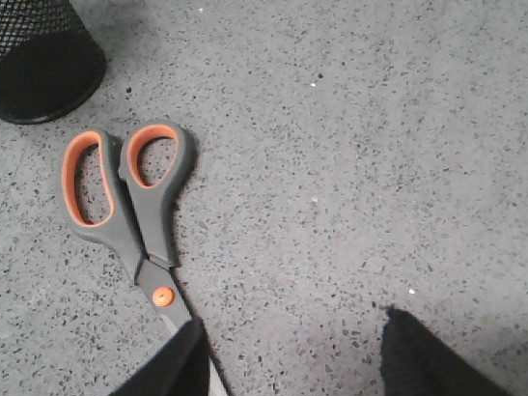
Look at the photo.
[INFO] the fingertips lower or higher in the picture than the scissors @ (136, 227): lower
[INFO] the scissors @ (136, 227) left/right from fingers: 3 inches left
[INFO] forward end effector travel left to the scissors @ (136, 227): 5 inches
